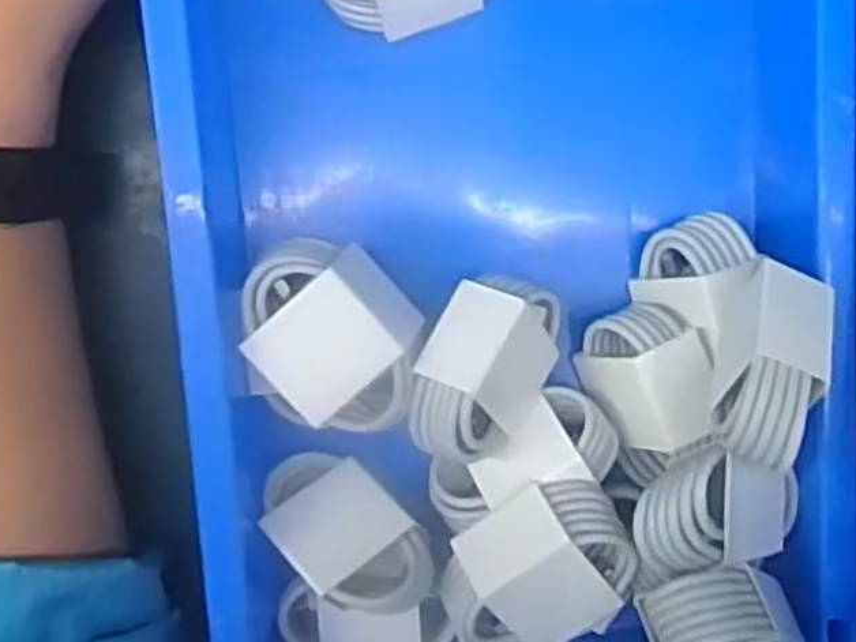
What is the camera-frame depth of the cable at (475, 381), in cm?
32.2
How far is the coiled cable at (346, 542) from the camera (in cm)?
32.7
